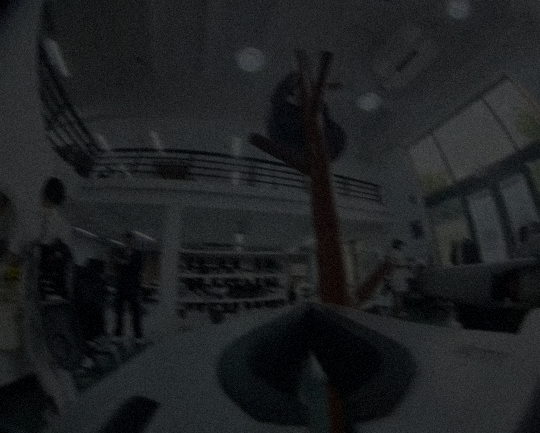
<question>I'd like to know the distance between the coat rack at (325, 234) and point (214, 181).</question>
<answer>378 cm.</answer>
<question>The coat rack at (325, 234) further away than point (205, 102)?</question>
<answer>No.</answer>
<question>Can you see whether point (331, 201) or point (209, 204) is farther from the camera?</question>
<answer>Point (209, 204).</answer>
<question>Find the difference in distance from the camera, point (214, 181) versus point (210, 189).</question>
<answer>56 cm.</answer>
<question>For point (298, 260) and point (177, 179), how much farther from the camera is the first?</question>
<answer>307 cm.</answer>
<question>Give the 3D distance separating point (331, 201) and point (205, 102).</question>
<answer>494 cm.</answer>
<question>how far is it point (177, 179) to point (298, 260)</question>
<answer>502 cm.</answer>
